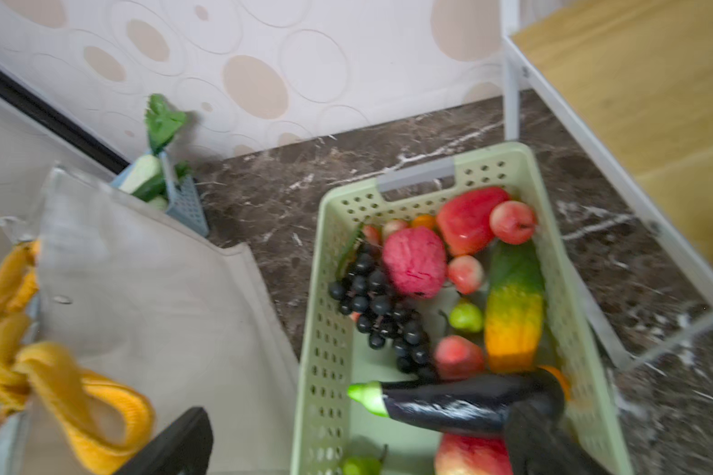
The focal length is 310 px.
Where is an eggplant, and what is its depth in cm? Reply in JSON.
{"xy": [464, 408], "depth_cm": 21.3}
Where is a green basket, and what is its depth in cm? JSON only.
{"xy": [339, 430], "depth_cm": 29.4}
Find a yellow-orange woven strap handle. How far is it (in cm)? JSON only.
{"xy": [16, 370], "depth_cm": 16.4}
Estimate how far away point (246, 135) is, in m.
0.582
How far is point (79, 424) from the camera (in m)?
0.140
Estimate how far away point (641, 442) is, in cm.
22.2
